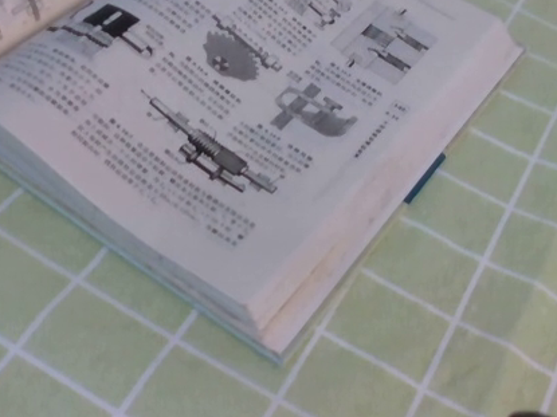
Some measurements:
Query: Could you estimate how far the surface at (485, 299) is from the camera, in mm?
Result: 376 mm
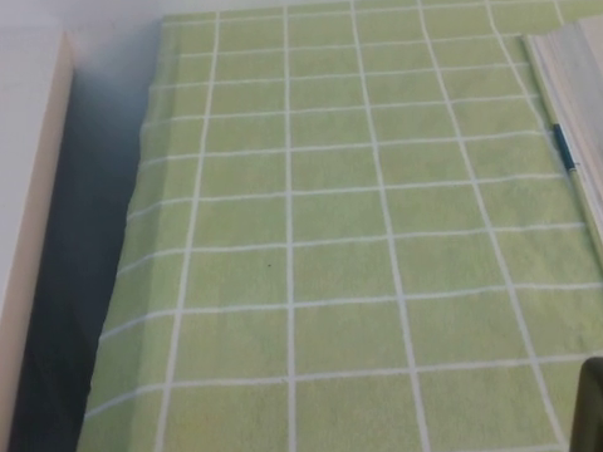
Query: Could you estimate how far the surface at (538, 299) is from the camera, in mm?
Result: 321 mm
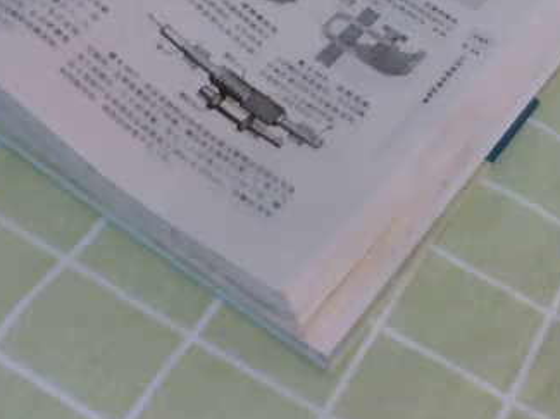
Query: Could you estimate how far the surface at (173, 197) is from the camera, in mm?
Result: 347 mm
